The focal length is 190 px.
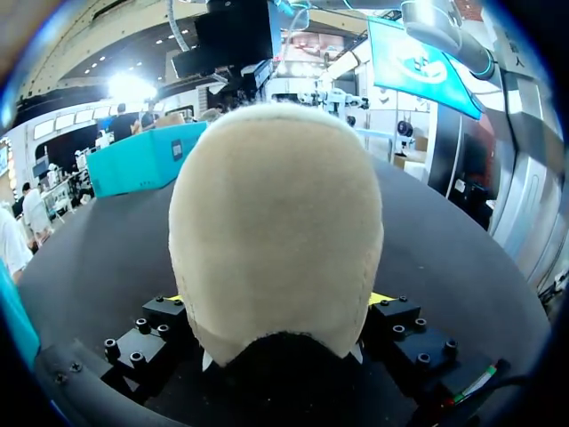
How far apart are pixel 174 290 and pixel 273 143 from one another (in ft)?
0.51

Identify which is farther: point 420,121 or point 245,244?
point 420,121

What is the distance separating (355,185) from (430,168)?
2018mm

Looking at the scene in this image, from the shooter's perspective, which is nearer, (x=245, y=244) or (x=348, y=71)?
(x=245, y=244)

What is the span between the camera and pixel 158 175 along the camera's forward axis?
35.4cm

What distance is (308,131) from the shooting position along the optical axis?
0.04 m

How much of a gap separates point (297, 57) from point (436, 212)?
5.88m

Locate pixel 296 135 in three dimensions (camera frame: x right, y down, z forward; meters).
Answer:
(0.004, -0.021, 0.044)

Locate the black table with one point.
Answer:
(90, 268)

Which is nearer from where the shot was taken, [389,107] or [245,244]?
[245,244]

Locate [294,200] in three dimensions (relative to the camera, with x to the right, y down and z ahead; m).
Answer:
(0.003, -0.004, 0.046)

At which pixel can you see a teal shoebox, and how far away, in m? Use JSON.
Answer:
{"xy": [143, 159], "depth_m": 0.329}

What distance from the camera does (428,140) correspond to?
1.33 meters

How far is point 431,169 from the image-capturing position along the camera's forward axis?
4.529 ft

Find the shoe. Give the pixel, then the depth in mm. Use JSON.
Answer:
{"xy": [276, 223], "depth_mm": 46}

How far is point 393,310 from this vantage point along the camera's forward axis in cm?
6.3

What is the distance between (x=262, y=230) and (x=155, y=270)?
0.17 meters

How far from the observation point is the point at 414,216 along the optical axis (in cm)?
23.8

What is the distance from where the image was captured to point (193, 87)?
13.219ft

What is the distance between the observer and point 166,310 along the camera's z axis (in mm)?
62
